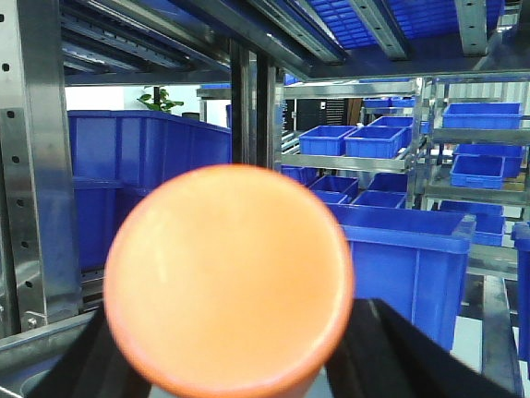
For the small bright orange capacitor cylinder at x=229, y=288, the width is 4.4 cm.
